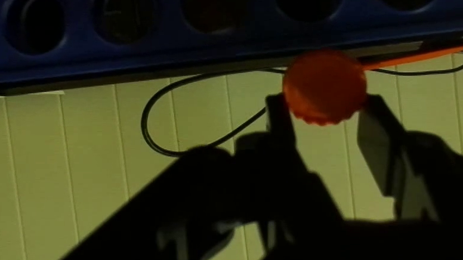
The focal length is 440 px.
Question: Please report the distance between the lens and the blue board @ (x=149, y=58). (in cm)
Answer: Looks like 16.3 cm.

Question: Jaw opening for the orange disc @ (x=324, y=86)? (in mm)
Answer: Just about 30 mm.

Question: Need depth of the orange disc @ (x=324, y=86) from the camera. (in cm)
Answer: I'd say 15.9 cm.

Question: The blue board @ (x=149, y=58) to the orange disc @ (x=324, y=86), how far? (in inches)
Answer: My estimate is 2.6 in.

